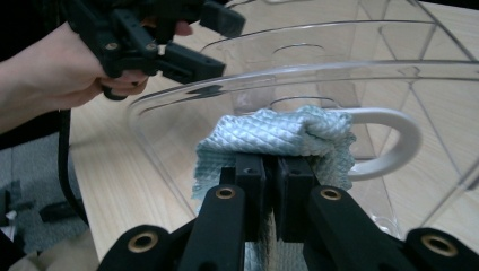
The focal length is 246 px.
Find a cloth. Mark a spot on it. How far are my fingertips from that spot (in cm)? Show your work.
Where the fingertips would meet: pixel (258, 154), depth ≈ 11.2 cm
Cloth: pixel (282, 132), depth ≈ 8.6 cm
Forward = object depth - fingertip depth = 8.6 - 11.2 = -2.6 cm
Right of the fingertips ≈ 0.7 cm
Down from the fingertips ≈ -1.0 cm
Straight-line distance = √(forward² + right² + down²) = √((-2.6)² + 0.7² + (-1.0)²) = 2.9 cm
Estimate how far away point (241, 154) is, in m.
0.092
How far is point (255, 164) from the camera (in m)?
0.083
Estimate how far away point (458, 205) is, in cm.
18.7
